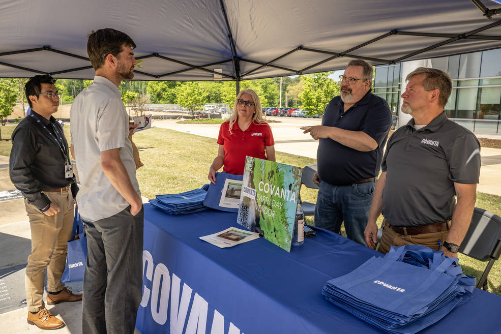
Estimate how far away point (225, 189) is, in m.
2.367
